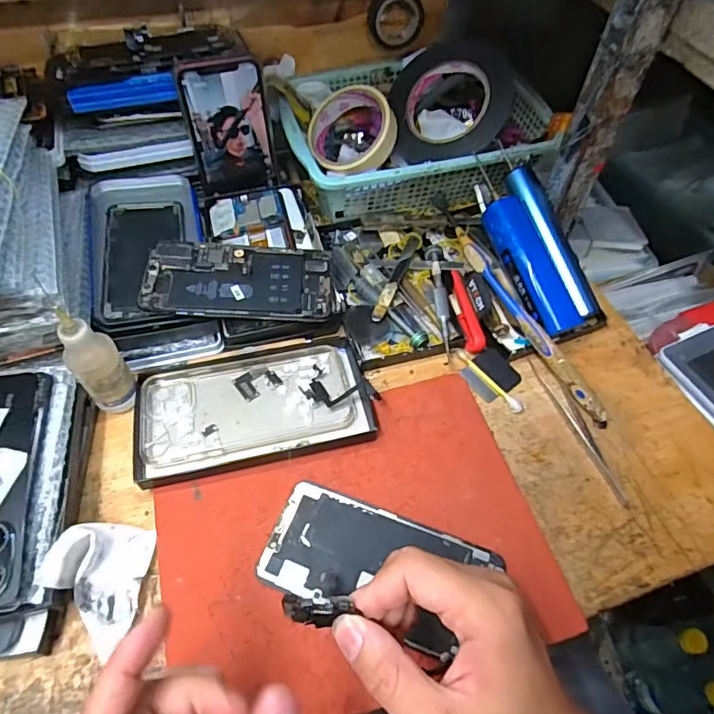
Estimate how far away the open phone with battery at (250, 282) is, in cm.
44.1
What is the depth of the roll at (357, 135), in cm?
53.5
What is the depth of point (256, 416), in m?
0.41
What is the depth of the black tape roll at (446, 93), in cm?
52.0
